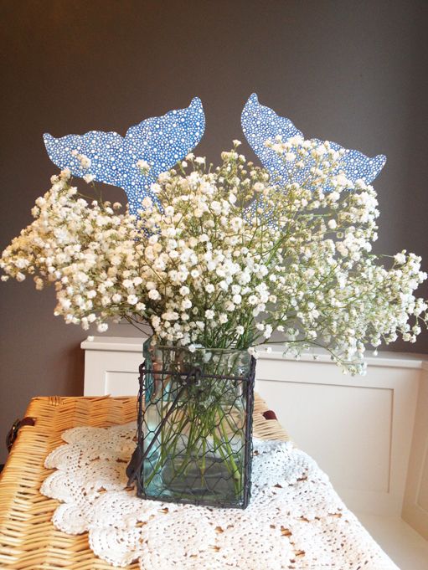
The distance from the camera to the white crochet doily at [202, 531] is 0.763 m.
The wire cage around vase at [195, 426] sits 0.802 m from the camera.
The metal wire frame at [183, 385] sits 0.788 m from the camera.
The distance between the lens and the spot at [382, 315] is 0.805 m.
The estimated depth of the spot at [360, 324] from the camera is 0.806 m.
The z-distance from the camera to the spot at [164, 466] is 0.815 m.
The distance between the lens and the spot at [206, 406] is 0.798 m.
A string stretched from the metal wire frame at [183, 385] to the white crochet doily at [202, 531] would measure 0.131 m.
